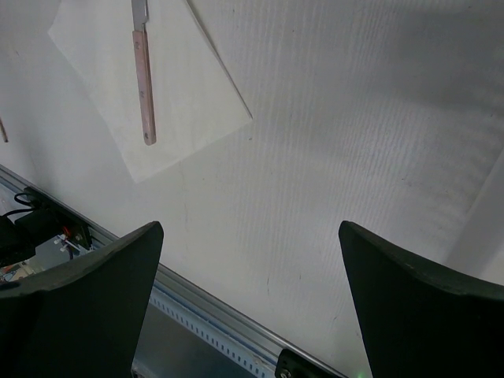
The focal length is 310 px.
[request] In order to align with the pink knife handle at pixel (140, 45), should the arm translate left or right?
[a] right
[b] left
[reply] b
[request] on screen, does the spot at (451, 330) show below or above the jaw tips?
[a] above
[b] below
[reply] b
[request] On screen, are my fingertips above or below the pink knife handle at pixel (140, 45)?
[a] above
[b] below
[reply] b
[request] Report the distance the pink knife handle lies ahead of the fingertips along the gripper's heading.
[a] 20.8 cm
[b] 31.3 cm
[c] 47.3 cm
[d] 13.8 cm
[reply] a
